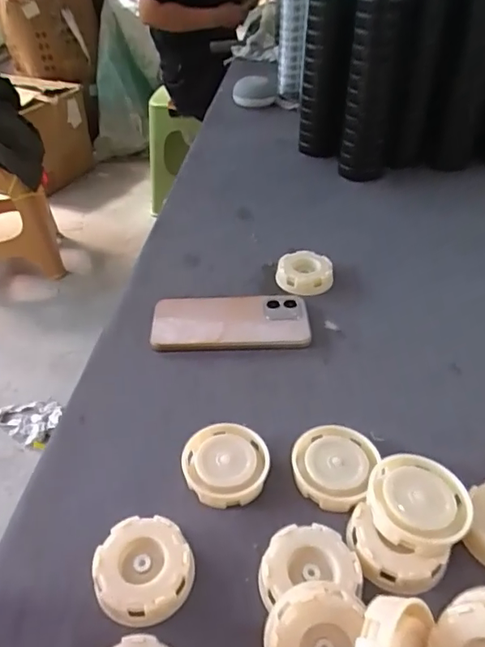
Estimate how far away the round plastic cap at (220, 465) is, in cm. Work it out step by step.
Edges: (181, 465), (270, 465)
Physical size ≈ 7.2 cm
Apparent size = 270 - 181 = 89 px
Focal length ≈ 510 px
Distance from the camera = focal length * physical size / apparent size = 510 * 7.2 / 89 = 41.3 cm
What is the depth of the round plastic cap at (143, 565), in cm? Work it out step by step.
Edges: (138, 516), (138, 627)
Physical size ≈ 7.6 cm
Apparent size = 627 - 516 = 111 px
Distance from the camera = focal length * physical size / apparent size = 510 * 7.6 / 111 = 34.9 cm
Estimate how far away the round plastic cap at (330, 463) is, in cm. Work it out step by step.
Edges: (291, 459), (380, 459)
Physical size ≈ 7.1 cm
Apparent size = 380 - 291 = 89 px
Distance from the camera = focal length * physical size / apparent size = 510 * 7.1 / 89 = 40.7 cm
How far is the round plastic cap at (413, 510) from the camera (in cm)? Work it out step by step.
Edges: (367, 503), (472, 503)
Physical size ≈ 7.3 cm
Apparent size = 472 - 367 = 105 px
Distance from the camera = focal length * physical size / apparent size = 510 * 7.3 / 105 = 35.5 cm
